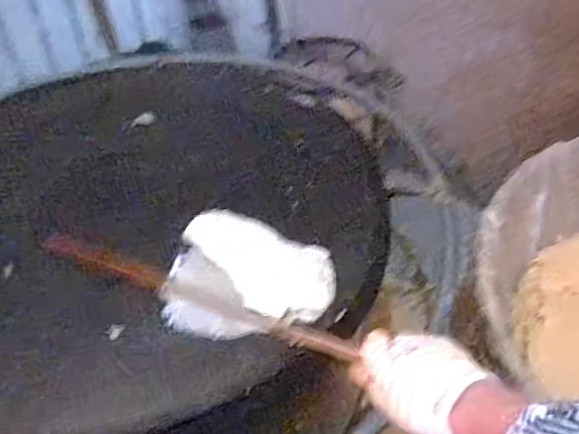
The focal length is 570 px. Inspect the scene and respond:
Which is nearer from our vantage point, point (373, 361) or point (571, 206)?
point (373, 361)

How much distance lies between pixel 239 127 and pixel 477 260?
0.40m

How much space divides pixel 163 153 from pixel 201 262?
29.1 centimetres

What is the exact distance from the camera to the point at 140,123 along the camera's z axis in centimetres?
85.7

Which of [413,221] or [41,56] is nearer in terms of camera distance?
[413,221]

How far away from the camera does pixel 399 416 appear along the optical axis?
0.45 metres

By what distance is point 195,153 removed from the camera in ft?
2.85

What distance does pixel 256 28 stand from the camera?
1.44m

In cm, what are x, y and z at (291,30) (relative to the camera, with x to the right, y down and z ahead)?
(0.6, -53.1, 163.7)

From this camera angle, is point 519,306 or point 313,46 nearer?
point 519,306

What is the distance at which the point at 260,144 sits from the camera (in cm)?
87.1

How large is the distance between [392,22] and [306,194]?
848 millimetres

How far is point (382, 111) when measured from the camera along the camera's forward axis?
33.58 inches

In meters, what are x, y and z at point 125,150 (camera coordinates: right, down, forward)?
(-0.238, -0.096, 0.848)

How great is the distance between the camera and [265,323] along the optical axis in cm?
55.9

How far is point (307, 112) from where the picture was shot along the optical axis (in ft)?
2.83

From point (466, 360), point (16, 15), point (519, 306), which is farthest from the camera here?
point (16, 15)

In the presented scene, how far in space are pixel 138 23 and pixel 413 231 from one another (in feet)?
4.72

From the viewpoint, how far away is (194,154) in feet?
2.85

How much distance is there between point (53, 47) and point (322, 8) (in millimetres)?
780

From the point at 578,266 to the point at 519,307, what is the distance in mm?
173

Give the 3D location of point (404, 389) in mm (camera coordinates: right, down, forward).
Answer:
(92, 137, 455)

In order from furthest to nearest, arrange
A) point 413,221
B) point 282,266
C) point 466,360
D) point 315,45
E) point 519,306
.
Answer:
point 315,45, point 519,306, point 413,221, point 282,266, point 466,360
